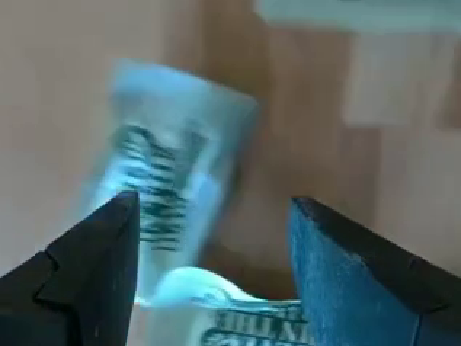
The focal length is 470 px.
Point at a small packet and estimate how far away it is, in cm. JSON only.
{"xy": [182, 117], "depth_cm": 11.5}
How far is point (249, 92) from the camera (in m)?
0.118
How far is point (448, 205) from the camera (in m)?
0.123
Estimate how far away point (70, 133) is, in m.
0.122
